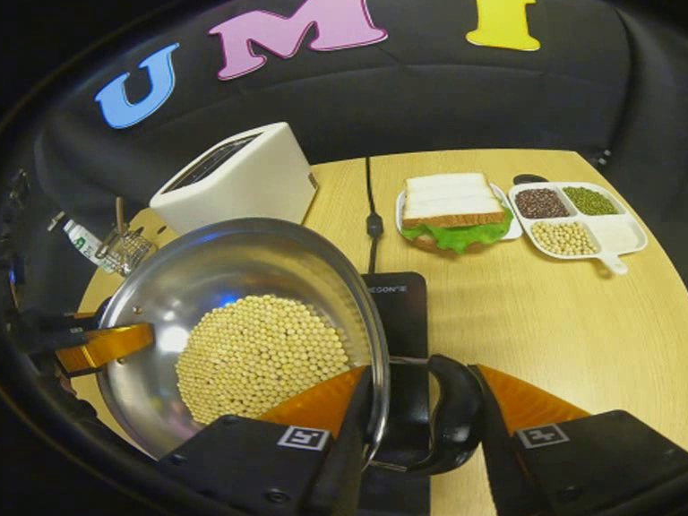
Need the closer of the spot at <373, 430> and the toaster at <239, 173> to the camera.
The spot at <373, 430>.
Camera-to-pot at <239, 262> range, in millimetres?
About 226 millimetres.
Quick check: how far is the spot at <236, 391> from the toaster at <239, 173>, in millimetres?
About 210 millimetres.
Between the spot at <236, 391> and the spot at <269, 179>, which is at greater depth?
The spot at <269, 179>.
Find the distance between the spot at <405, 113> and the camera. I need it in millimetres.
About 464 millimetres.
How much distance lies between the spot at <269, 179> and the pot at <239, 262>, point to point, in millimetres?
About 113 millimetres.
